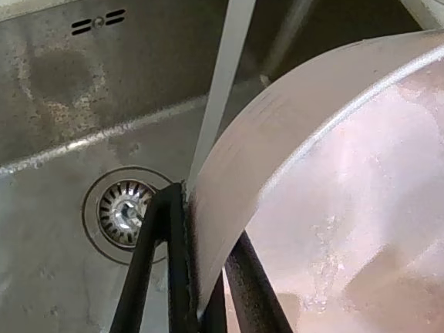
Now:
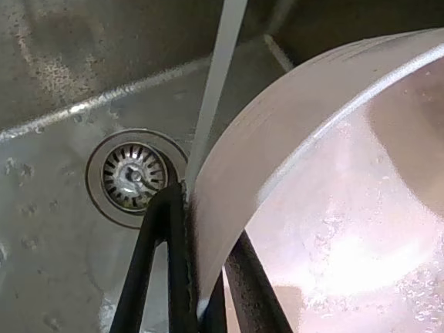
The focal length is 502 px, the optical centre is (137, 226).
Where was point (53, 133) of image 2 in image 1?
[51, 169]
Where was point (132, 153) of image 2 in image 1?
[129, 189]
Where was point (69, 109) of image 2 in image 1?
[67, 146]
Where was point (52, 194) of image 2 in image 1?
[49, 229]
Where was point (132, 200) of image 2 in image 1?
[128, 236]
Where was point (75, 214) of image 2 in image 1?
[71, 250]
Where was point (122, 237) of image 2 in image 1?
[117, 273]
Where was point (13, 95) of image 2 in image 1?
[13, 132]
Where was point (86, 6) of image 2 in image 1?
[86, 50]
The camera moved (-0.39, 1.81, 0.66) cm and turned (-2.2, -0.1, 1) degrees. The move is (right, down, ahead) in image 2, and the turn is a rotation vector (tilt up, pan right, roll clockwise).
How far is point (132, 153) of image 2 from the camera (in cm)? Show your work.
Same point in image 1: (129, 189)
Lens distortion: small
With the camera's turn undone = (129, 189) rotated by (2.2, 0.1, -1) degrees = (129, 170)
Shift in y = 170 - 153 = 17 px
Pixels from centre = 170 - 226 = -56 px
Depth = (focal length * move down - pixels from centre * move ahead) / shift = (502 * 1.81 - (-56) * 0.66) / 17 = (908.62 - (-36.96)) / 17 = 945.58 / 17 = 55.6 cm
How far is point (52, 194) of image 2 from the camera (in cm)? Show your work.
Same point in image 1: (49, 229)
Lens distortion: small
With the camera's turn undone = (49, 229) rotated by (2.2, 0.1, -1) degrees = (50, 211)
Shift in y = 211 - 194 = 17 px
Pixels from centre = 211 - 226 = -15 px
Depth = (focal length * move down - pixels from centre * move ahead) / shift = (502 * 1.81 - (-15) * 0.66) / 17 = (908.62 - (-9.9)) / 17 = 918.52 / 17 = 54.0 cm
